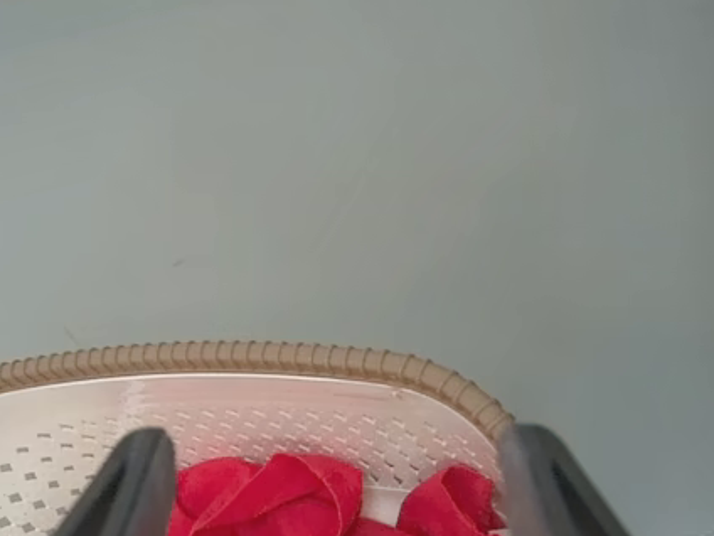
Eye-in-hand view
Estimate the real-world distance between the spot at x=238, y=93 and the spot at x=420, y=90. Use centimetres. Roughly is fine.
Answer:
12 cm
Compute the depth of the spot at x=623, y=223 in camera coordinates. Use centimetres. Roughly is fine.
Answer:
40 cm
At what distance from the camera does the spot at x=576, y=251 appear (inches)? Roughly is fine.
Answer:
16 in
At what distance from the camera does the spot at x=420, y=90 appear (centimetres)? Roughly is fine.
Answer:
47 cm
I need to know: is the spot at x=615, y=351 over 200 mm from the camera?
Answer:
yes
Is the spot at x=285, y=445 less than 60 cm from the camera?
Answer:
yes
